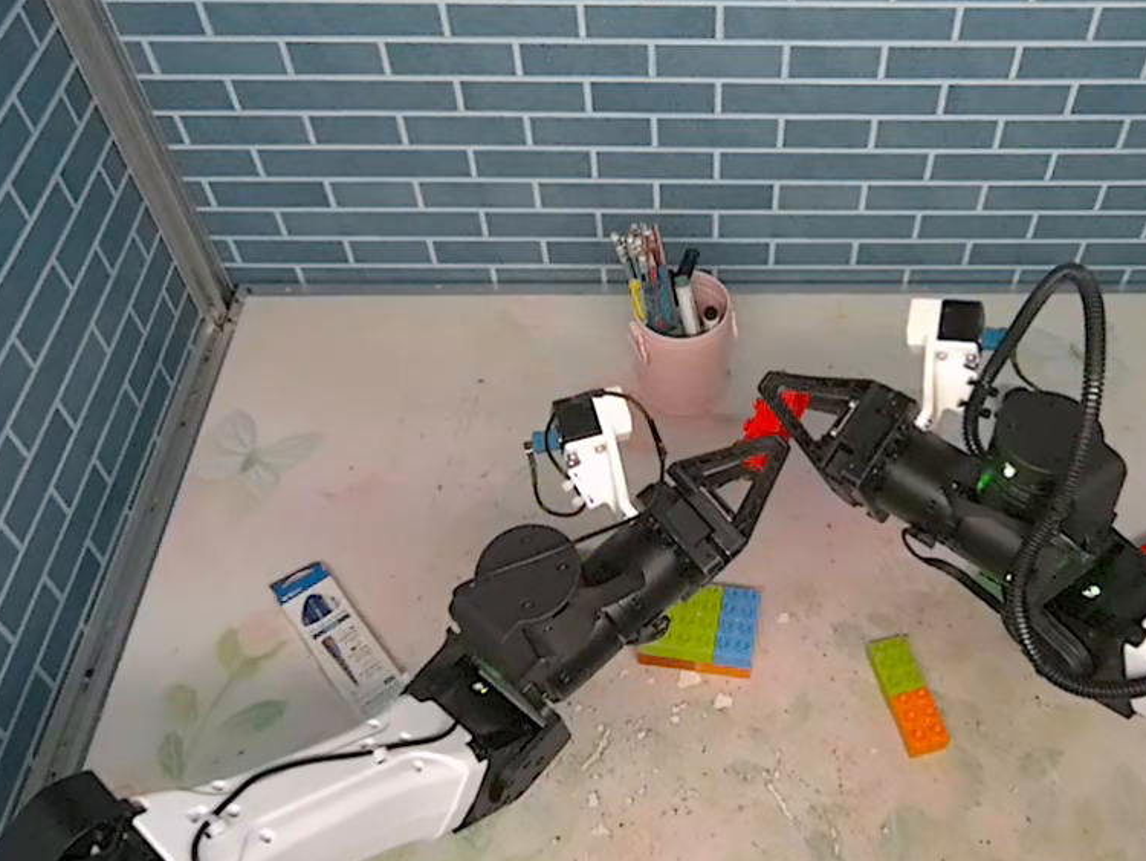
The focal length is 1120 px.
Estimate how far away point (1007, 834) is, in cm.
87.0
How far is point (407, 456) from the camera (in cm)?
109.7
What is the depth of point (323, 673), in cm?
93.4
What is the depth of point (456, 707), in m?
0.62
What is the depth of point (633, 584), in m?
0.67
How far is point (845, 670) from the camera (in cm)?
95.6
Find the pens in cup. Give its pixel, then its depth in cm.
(659, 294), 103.6 cm
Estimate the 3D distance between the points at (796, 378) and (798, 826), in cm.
37.5
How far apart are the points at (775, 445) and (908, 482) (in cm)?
8.7
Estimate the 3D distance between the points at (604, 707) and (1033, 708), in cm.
35.7
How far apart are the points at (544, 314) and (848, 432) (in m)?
0.62
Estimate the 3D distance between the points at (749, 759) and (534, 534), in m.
0.39
